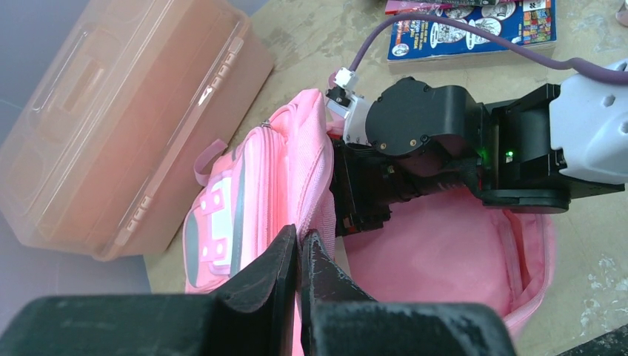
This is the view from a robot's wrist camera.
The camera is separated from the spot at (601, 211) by 33.4 cm.
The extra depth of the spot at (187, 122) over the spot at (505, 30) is 6.6 cm.
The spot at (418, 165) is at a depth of 23.0 cm.
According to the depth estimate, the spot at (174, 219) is 52.6 cm from the camera.
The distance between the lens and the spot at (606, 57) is 36.8 cm.
